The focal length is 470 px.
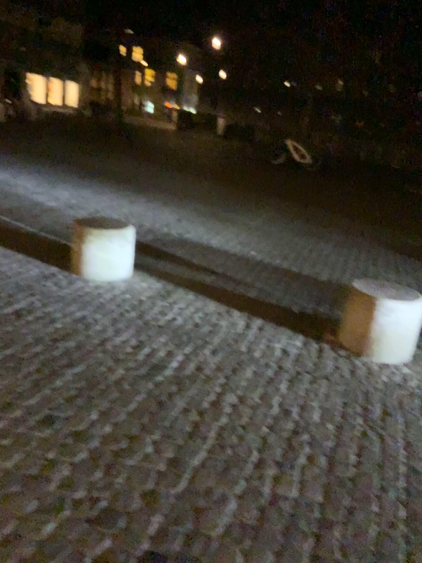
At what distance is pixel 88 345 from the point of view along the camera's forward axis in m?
2.79

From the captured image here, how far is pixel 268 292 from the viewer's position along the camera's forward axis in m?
4.09

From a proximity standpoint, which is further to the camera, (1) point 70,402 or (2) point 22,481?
(1) point 70,402

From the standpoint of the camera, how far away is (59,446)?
193 centimetres

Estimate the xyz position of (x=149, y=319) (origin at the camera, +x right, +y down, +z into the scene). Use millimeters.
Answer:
(-421, 302, 3279)

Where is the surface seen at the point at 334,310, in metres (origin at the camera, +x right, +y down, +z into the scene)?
(1.00, 0.28, 3.83)

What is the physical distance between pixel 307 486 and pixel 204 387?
0.80 meters

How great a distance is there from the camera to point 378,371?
2.98m

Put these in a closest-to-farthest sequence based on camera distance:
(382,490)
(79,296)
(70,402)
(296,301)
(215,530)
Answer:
(215,530) → (382,490) → (70,402) → (79,296) → (296,301)

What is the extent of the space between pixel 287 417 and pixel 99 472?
99 centimetres

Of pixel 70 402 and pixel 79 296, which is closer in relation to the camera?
pixel 70 402

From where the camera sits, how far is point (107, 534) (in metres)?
1.57

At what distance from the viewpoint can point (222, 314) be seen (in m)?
3.55

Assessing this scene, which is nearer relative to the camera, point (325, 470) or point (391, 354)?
point (325, 470)

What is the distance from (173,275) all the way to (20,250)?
55.9 inches

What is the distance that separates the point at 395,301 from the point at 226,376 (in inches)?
49.3

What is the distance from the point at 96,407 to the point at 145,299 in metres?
1.45

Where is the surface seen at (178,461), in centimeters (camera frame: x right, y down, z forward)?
(-13, 77, 194)

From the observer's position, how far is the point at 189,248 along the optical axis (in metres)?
4.99

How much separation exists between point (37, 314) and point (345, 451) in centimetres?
204

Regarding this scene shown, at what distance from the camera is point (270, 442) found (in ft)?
7.09

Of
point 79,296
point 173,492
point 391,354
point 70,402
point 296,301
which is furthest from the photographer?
point 296,301

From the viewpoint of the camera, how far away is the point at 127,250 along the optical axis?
3.91 m
